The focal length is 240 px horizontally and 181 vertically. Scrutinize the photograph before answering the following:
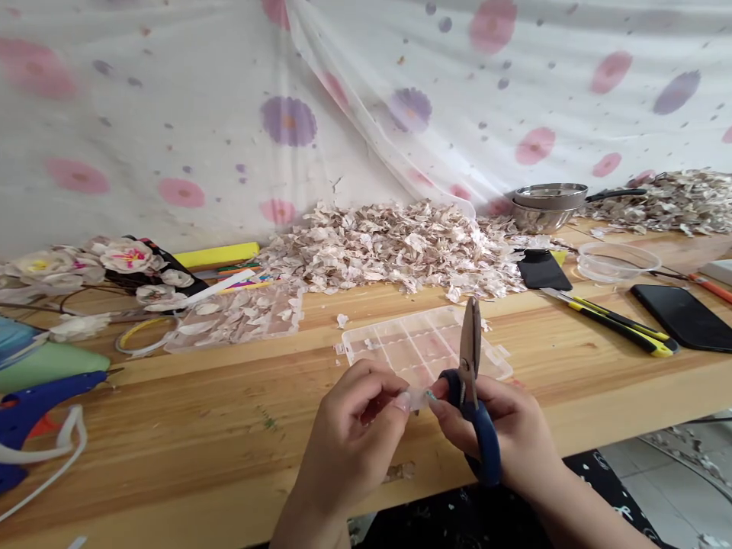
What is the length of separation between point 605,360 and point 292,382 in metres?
0.402

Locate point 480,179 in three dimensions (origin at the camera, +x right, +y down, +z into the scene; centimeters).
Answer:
(28.1, -31.0, 55.8)

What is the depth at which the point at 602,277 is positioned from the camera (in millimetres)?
402

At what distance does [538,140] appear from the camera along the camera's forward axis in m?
0.506

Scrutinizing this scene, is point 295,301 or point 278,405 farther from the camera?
point 295,301

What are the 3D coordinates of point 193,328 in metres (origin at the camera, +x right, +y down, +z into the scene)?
(-0.278, 0.117, 0.427)

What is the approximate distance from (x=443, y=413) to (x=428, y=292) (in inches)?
11.41

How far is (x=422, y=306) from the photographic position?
401 millimetres

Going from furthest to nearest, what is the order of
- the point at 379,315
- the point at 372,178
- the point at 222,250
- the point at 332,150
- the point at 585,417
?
the point at 222,250 → the point at 372,178 → the point at 332,150 → the point at 379,315 → the point at 585,417

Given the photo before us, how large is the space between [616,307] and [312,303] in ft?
1.681

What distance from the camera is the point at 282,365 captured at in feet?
1.135

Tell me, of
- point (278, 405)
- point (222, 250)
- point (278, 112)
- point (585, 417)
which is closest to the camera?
point (585, 417)

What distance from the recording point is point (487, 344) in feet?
0.988

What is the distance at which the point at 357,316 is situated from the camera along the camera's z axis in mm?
403

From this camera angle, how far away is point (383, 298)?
0.433 m

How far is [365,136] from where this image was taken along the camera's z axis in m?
0.474

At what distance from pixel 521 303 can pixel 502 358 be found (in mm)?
148

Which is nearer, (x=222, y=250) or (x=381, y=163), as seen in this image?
(x=381, y=163)

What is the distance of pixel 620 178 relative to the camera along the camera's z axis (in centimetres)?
60.0

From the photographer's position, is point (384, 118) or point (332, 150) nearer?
point (384, 118)

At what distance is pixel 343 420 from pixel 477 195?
2.148 ft

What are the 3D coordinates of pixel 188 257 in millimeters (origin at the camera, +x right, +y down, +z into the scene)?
(-412, -53, 622)

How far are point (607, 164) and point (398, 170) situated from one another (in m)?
0.577
